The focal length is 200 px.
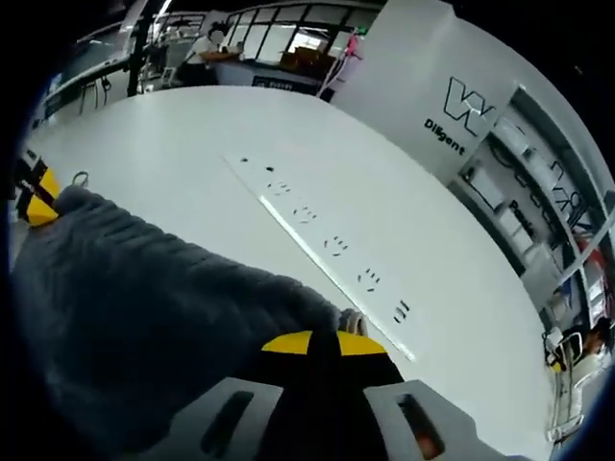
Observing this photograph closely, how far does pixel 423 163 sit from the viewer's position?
76.88 inches

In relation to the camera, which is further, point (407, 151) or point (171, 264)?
point (407, 151)

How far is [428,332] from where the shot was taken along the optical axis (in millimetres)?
155

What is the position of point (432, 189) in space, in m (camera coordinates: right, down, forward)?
(0.302, -0.131, 0.458)

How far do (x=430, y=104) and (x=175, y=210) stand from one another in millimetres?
2454

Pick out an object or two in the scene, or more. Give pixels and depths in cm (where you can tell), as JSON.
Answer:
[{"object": "white table", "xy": [404, 192], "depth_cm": 33.9}, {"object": "person", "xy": [207, 43]}]

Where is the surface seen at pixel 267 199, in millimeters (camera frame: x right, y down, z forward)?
(-46, -38, 184)

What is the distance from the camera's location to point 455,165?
1.714 m

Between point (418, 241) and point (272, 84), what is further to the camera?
point (272, 84)

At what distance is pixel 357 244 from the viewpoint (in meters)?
0.193

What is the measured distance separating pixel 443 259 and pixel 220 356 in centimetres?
28.4

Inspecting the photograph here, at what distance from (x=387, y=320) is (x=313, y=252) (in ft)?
0.272

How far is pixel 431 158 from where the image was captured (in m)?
1.866

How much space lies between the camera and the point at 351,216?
219 mm

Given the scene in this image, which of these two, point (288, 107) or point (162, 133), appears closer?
point (162, 133)

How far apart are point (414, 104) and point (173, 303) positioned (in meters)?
2.492

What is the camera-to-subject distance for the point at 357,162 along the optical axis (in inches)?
13.35

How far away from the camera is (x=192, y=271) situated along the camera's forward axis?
97 millimetres
